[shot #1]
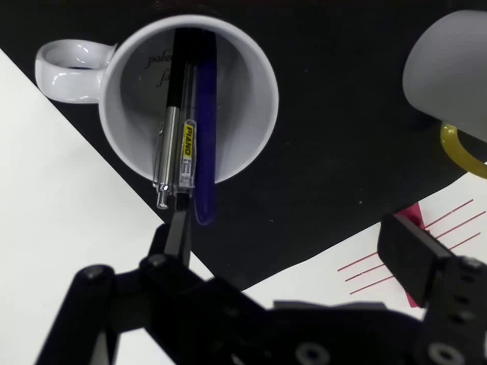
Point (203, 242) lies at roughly 35 cm from the camera.
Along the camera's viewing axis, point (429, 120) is 33 cm out.
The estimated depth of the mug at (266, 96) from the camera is 18 cm.
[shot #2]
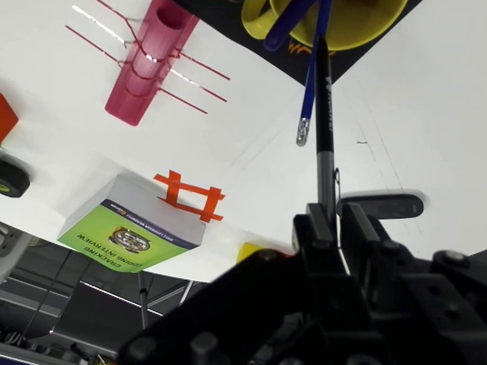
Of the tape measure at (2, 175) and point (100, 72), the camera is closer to point (100, 72).
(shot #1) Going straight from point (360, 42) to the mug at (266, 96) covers 14 cm.
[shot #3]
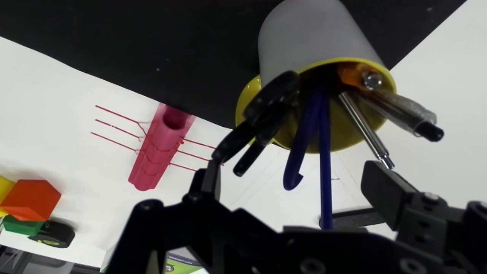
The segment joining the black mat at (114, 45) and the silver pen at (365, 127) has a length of 23 cm.
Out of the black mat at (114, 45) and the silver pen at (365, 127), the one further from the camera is the black mat.
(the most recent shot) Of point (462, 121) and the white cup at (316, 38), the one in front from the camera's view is the white cup at (316, 38).
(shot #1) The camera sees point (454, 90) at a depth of 25 cm.
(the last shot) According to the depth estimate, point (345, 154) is 35 cm from the camera.
